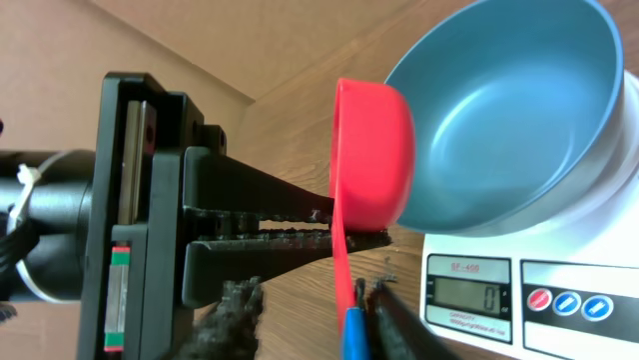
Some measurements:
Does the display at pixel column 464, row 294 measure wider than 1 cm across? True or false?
true
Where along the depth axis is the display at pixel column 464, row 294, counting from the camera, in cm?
Around 24.5 cm.
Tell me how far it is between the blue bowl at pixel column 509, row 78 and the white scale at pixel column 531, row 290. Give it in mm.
Straight line: 156 mm.
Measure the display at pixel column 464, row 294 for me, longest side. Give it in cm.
around 4.8 cm
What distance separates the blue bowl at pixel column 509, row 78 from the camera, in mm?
Maybe 249 mm.
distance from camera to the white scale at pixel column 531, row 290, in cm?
Approximately 21.0 cm.
